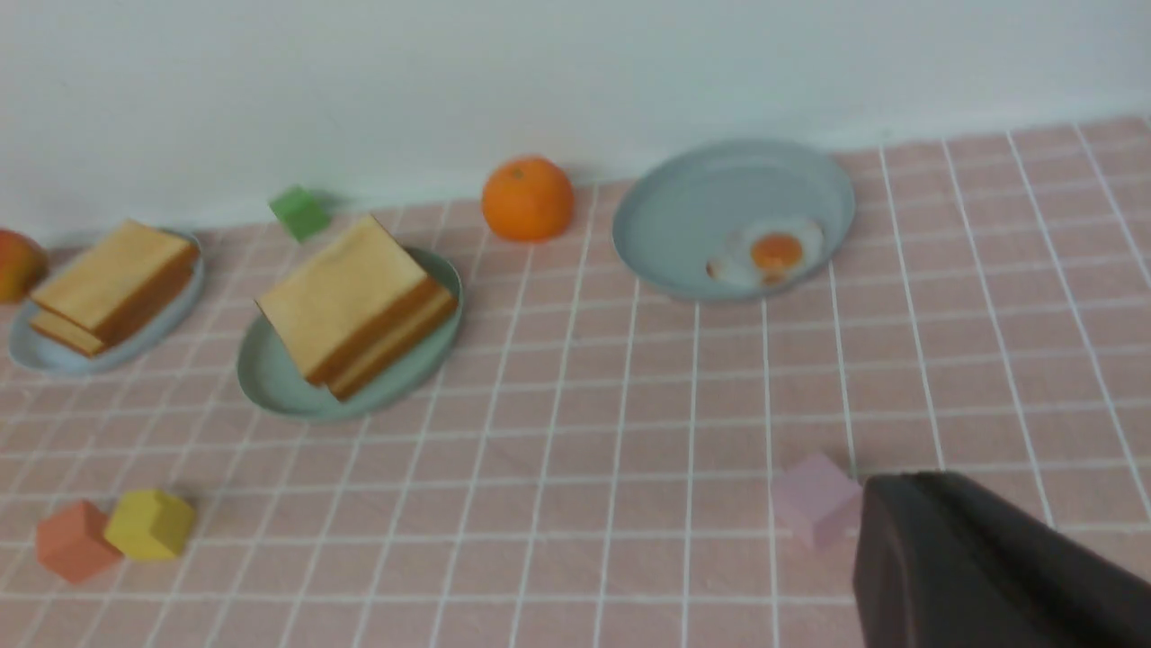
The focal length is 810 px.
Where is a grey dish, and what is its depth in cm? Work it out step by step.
Pixel: (741, 183)
Edges: (614, 220), (852, 220)
Size in pixels = 852 - 614 = 238 px
Actual size ≈ 18.4 cm
Distance = focal length * actual size / size in pixels = 810 * 18.4 / 238 = 62.6 cm
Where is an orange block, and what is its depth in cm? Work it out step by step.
Pixel: (77, 554)
Edges: (59, 512), (92, 575)
Size in pixels = sqrt((92 - 59)^2 + (575 - 512)^2) = 71 px
Actual size ≈ 4.8 cm
Distance = focal length * actual size / size in pixels = 810 * 4.8 / 71 = 54.8 cm
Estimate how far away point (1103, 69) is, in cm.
60.0
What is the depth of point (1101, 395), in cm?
46.6
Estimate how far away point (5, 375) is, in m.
0.754
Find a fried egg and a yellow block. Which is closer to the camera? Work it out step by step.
Fried egg: at (773, 248), depth ≈ 60.1 cm
Yellow block: at (154, 516), depth ≈ 53.8 cm
Depths: 53.8 < 60.1
Closer to the camera: yellow block
